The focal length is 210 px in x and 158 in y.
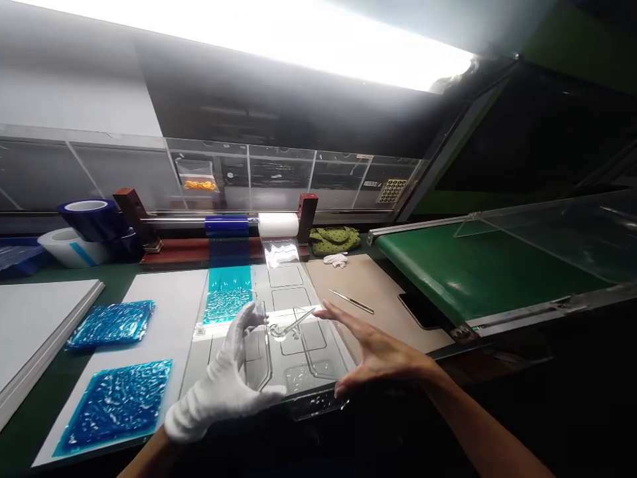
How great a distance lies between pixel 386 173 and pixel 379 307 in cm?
68.3

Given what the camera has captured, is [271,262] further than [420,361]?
Yes

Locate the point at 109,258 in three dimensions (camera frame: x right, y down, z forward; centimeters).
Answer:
(-72.2, 8.9, 67.4)

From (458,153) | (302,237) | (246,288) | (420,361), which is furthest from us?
(458,153)

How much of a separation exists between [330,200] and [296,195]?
0.483 ft

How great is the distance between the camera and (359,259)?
88.9 centimetres

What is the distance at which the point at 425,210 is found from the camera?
49.11 inches

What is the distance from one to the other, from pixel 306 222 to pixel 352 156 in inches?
14.03

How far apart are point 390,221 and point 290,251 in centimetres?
58.1

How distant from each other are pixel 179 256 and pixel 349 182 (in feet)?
2.38

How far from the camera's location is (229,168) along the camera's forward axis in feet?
2.15

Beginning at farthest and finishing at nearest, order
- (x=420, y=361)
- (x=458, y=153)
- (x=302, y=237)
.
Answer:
1. (x=458, y=153)
2. (x=302, y=237)
3. (x=420, y=361)

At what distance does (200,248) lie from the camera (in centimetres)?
73.6

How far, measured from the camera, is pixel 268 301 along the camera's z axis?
64.1 centimetres

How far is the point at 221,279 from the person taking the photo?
0.66 meters

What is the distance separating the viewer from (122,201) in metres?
0.53

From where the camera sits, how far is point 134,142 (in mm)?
523

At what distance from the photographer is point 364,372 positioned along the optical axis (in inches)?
9.33

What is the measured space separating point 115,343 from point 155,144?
2.220ft

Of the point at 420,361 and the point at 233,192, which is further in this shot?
the point at 233,192

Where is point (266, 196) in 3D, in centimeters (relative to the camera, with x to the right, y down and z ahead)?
(-21.7, -23.6, 84.1)

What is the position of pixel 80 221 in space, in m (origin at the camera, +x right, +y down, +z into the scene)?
(-0.708, -0.071, 0.576)
